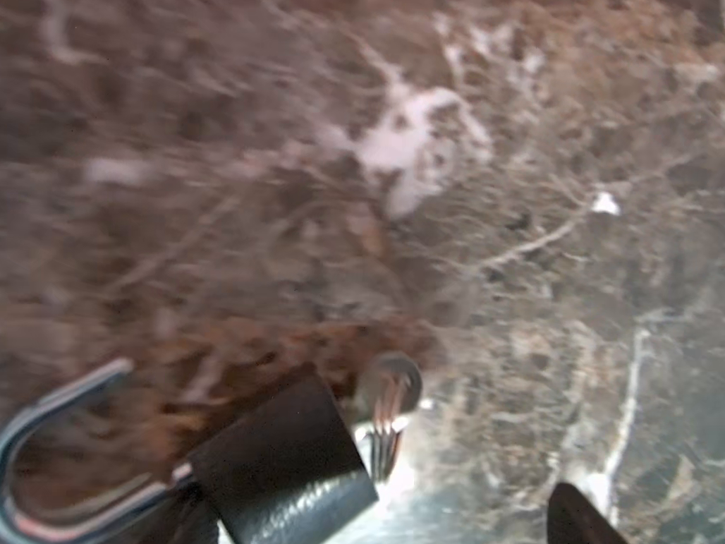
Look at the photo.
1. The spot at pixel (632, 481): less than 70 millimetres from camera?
No.
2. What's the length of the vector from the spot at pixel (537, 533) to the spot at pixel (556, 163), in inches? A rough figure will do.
4 inches.
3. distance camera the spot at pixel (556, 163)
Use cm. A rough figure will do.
12 centimetres.
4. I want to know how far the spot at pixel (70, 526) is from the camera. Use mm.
93 millimetres.
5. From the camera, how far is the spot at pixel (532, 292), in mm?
124 millimetres.
